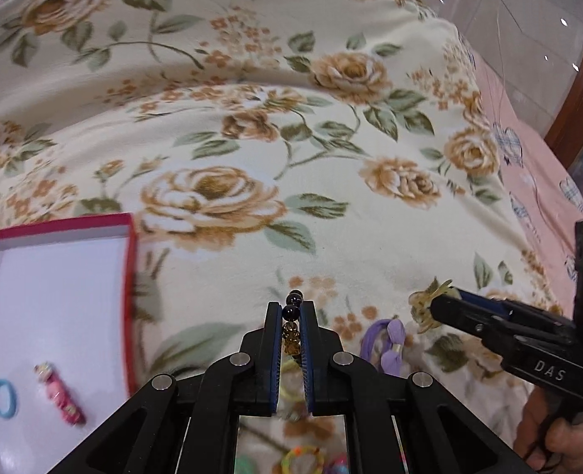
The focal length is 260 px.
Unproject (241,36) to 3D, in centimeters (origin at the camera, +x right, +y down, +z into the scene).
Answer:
(-8.5, -34.6, 33.4)

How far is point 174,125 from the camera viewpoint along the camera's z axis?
1.003 feet

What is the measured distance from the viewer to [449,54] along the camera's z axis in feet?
1.395

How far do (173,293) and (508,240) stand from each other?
0.552 meters

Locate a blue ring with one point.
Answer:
(3, 399)

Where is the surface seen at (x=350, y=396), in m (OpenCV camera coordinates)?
(0.017, 0.046, 0.062)

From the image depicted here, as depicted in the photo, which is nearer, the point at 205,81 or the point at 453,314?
the point at 453,314

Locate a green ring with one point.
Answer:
[243, 473]

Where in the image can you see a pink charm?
(61, 394)

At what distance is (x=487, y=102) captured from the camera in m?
0.458

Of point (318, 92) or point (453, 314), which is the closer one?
point (453, 314)

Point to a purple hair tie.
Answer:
(386,347)

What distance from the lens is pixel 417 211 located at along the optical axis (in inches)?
12.50

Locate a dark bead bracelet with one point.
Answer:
(292, 322)

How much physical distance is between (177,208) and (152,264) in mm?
63

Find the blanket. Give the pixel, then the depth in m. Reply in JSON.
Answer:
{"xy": [245, 147], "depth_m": 0.314}

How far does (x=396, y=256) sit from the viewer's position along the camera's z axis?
25.7 cm

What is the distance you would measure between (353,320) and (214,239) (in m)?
0.140

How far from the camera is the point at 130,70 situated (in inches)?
10.72

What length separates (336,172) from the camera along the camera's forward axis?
0.325 meters

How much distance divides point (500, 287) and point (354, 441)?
34.6cm

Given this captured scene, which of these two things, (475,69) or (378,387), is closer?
(378,387)

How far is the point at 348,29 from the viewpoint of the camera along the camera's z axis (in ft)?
1.312
